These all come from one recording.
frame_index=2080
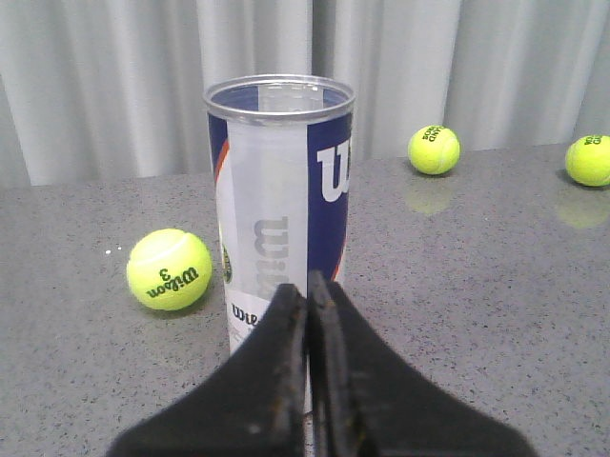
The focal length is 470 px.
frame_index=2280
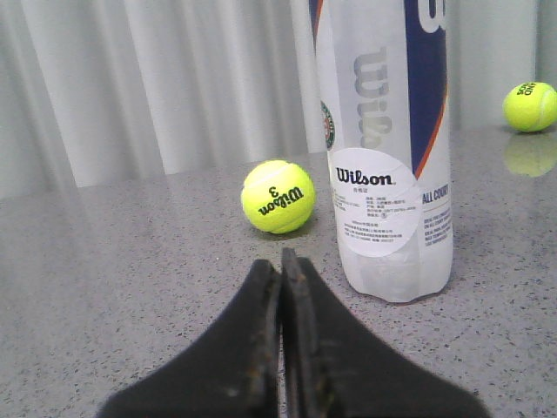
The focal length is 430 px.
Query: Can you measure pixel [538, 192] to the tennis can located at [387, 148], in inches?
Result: That's roughly 9.4 in.
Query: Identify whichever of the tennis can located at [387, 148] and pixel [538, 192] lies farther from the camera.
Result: Pixel [538, 192], I'd say.
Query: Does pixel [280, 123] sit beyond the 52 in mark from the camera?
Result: no
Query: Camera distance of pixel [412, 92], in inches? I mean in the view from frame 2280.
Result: Pixel [412, 92] sits about 8.9 in away.
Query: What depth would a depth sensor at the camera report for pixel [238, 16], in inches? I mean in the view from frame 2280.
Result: 23.4 in, roughly.
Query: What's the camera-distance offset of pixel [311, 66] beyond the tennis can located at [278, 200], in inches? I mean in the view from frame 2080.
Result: The gap is 15.8 in.
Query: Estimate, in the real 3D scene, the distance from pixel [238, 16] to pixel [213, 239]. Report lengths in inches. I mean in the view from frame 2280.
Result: The distance is about 13.3 in.
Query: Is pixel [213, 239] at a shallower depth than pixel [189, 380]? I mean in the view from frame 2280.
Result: no
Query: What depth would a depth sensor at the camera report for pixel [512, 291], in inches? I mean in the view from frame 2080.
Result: 16.6 in, roughly.
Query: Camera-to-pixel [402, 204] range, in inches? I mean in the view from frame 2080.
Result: The depth is 22.2 in.
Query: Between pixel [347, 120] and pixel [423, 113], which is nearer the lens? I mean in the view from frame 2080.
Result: Looks like pixel [347, 120].
